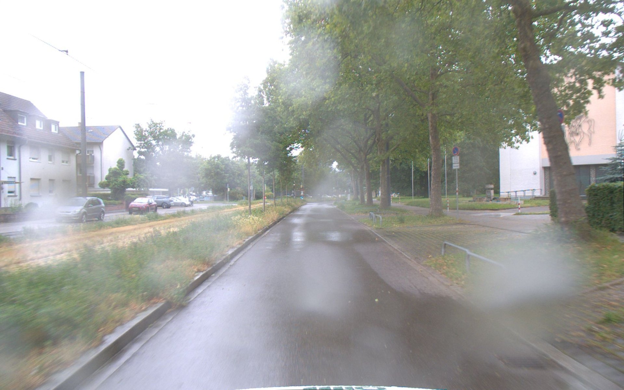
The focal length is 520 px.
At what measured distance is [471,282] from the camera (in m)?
8.66

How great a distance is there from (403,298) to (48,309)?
489cm

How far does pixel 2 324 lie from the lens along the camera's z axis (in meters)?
4.70

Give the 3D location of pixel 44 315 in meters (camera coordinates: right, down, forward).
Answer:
(-2.50, 1.07, 4.81)

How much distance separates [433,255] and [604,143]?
50.7 metres

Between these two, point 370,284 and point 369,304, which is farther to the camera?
point 370,284

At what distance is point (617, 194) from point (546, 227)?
5.58 metres

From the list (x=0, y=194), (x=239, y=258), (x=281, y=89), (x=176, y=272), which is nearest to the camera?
(x=176, y=272)

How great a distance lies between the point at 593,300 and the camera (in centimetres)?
731

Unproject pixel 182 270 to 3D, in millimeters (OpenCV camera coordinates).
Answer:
(-2246, 1246, 8754)

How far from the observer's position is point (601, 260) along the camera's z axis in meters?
9.92

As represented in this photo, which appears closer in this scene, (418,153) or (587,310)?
(587,310)

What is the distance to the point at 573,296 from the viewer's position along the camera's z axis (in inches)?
298

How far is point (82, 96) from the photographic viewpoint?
4370 cm

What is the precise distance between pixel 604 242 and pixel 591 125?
50181 mm

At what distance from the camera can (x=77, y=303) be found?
5914 millimetres

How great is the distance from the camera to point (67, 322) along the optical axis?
5.07m

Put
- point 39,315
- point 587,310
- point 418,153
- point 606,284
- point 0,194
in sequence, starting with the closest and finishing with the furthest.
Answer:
1. point 39,315
2. point 587,310
3. point 606,284
4. point 0,194
5. point 418,153

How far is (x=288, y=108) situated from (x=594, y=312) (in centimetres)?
2978

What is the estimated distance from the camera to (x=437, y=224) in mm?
23175

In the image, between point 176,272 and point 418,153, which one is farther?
point 418,153

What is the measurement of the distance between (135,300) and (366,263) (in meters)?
6.17

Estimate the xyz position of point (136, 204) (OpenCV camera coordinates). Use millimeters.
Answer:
(-16660, 1133, 48308)
